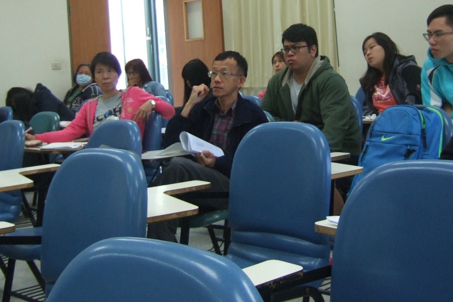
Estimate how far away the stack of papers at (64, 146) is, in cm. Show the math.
Edge pixels: (41, 146), (85, 146)
Physical size ≈ 27.6 cm
Apparent size = 85 − 41 = 44 px
Focal length ≈ 630 px
Distance = focal length × physical size / apparent size = 630 × 27.6 / 44 = 395.2 cm
